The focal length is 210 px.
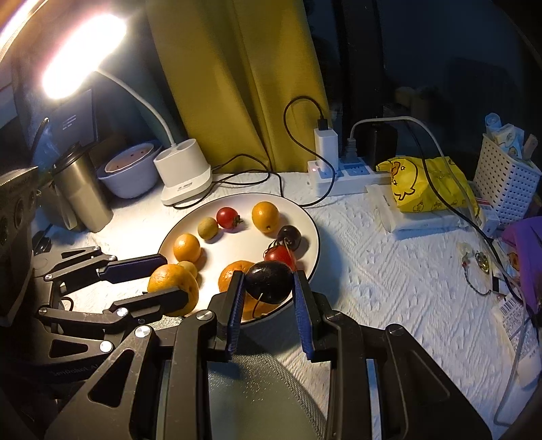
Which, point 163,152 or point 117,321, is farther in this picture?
point 163,152

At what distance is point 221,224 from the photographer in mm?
252

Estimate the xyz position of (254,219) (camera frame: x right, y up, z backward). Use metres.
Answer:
(-0.016, 0.002, -0.240)

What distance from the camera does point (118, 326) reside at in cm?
8.3

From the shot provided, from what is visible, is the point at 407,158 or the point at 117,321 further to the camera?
the point at 407,158

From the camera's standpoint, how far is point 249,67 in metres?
0.245

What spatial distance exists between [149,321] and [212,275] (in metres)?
0.109

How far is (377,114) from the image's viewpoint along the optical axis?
296mm

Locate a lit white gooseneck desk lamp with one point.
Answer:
(85, 44)

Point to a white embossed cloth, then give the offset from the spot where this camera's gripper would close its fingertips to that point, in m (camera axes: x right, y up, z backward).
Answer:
(390, 288), offset (0.117, -0.029, -0.042)

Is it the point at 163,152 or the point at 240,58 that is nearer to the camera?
the point at 240,58

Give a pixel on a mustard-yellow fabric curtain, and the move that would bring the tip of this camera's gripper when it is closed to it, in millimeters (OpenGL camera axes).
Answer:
(237, 85), offset (-47, 240, -132)

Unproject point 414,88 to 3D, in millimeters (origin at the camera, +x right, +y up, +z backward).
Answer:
(284, 259, -269)

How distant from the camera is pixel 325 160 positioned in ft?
0.921

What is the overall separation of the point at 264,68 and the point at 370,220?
0.255 m

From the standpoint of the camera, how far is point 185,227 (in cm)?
25.4

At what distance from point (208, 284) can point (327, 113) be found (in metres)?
0.277

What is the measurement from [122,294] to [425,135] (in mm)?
596

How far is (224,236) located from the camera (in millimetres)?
254

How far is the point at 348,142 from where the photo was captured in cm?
29.0
